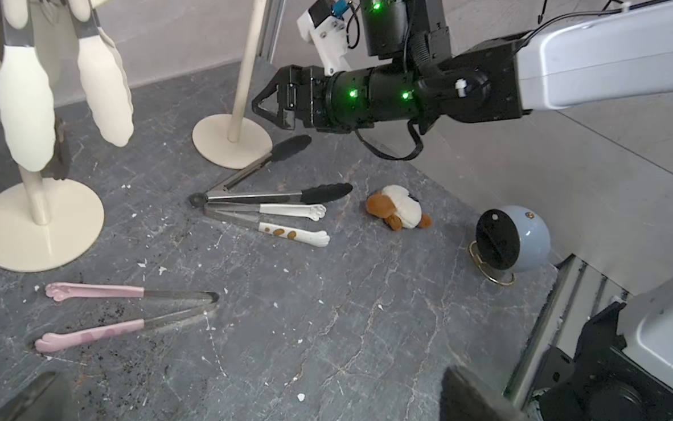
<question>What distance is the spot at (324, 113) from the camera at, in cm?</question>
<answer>Estimated at 43.8 centimetres.</answer>
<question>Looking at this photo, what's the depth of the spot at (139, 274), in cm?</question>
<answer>It's roughly 41.9 centimetres from the lens.</answer>
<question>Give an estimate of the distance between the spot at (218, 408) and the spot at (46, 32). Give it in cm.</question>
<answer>They're about 35.2 centimetres apart.</answer>
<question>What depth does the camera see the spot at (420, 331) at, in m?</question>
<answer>It's roughly 0.520 metres from the lens.</answer>
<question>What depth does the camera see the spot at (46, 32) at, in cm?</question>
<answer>Roughly 26.0 centimetres from the viewpoint.</answer>
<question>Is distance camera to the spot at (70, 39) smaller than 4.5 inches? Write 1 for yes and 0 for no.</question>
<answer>0</answer>
